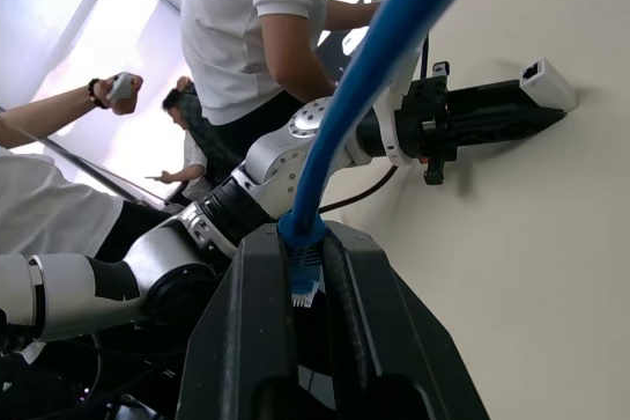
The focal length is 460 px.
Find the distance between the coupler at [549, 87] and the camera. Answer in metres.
0.288
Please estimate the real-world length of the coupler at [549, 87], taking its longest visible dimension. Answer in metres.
0.041
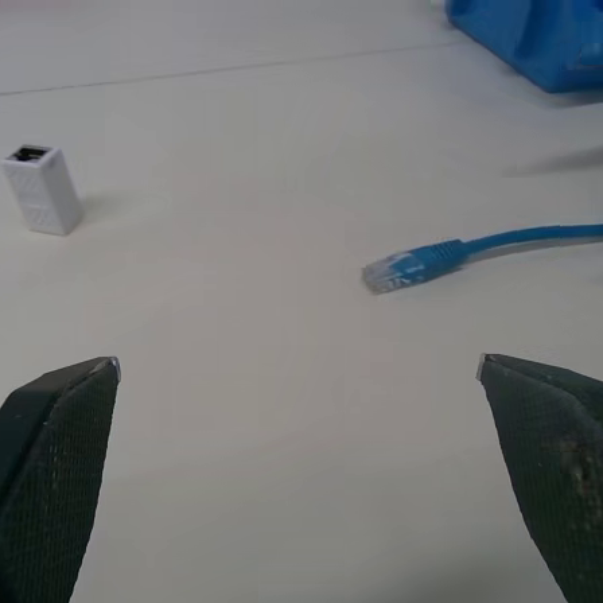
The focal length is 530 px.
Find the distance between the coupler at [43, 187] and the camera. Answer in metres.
0.219
